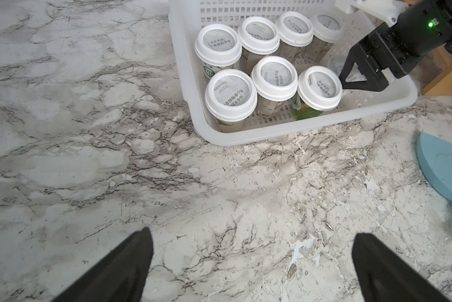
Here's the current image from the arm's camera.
(1) After a 20 cm push forward along its pointing axis, is the end effector still shy of the white perforated basket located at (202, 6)?
Solution: yes
(2) Determine the left-right offset of the white perforated basket from the fingertips. In centimeters, please. Count right as positive.
Solution: -8.1
